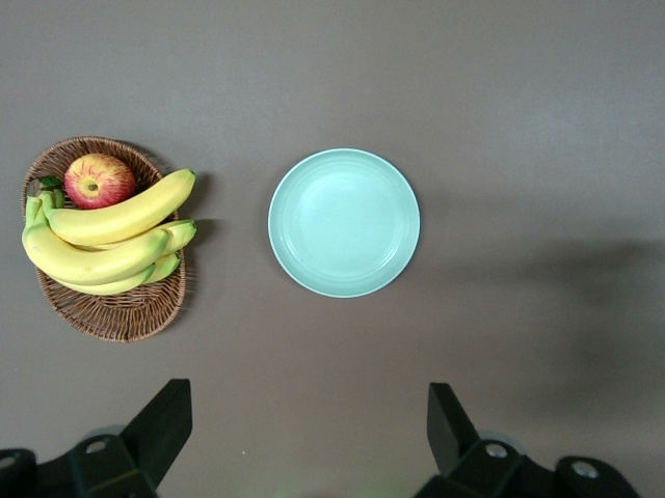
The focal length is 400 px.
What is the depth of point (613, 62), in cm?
50.1
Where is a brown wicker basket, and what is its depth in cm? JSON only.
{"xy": [132, 315], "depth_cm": 57.9}
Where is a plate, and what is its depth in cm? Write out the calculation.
Location: (345, 215)
Opposite edges: (268, 223), (419, 223)
Apparent size = 419 − 268 = 151 px
Actual size ≈ 19.9 cm
Distance = focal length × actual size / apparent size = 400 × 19.9 / 151 = 52.7 cm
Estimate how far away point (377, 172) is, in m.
0.530
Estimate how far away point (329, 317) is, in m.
0.588
